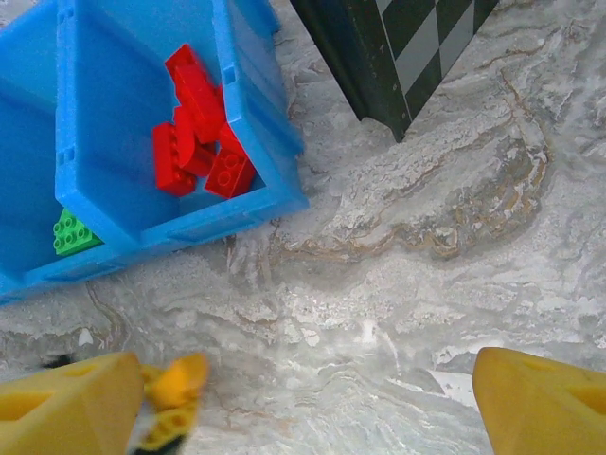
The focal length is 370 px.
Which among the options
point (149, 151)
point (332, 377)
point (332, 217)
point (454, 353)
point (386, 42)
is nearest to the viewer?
point (386, 42)

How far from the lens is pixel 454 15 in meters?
0.24

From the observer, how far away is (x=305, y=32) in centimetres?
35.0

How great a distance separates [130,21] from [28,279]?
0.873ft

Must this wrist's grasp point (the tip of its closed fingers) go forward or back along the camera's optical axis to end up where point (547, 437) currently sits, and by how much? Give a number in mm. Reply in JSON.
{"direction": "back", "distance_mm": 26}

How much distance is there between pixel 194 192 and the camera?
1.180 feet

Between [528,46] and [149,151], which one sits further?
[149,151]

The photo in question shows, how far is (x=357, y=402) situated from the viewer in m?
0.27

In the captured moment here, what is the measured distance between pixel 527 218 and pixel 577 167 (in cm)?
4.5

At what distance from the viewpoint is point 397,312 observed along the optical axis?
269 mm

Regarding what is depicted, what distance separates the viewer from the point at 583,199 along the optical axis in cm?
23.6

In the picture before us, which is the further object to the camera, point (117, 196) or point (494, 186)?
point (117, 196)

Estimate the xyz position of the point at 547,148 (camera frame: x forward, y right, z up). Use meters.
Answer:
(0.250, 0.166, 0.054)

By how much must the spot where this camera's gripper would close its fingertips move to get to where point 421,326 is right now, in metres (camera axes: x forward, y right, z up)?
(0.167, 0.082, -0.034)

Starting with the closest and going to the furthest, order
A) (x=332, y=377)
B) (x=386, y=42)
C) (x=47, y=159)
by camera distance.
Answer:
(x=386, y=42)
(x=332, y=377)
(x=47, y=159)

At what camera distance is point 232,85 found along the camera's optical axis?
0.22m

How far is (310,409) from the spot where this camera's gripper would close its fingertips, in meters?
0.21

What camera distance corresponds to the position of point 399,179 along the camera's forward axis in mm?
287

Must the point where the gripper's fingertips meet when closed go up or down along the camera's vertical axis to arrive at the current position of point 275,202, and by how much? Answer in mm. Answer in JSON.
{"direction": "up", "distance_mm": 53}

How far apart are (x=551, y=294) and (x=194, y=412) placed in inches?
10.29

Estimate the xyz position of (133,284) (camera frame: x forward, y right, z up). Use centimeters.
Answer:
(37.4, -17.4, -5.8)

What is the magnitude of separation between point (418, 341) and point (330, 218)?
11.4 centimetres

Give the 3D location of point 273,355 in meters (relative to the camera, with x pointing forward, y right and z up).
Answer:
(0.300, -0.025, -0.104)

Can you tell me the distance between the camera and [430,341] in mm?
256

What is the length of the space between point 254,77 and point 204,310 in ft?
0.67

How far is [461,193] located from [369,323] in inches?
4.57

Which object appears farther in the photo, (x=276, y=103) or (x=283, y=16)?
(x=283, y=16)
